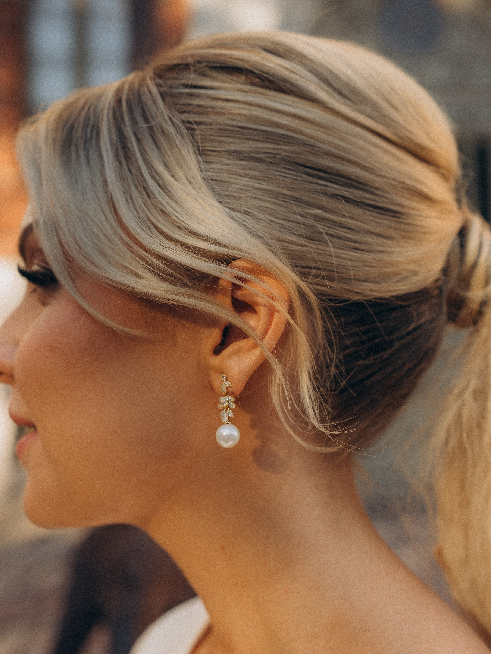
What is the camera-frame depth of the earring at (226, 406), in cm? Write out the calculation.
Opposite edges: (224, 375), (224, 447)
Physical size across the view ≈ 3.2 cm
Size in the image = 447 − 375 = 72 px
Focal length ≈ 800 px
Distance from the camera = focal length × physical size / size in the image = 800 × 3.2 / 72 = 35.6 cm
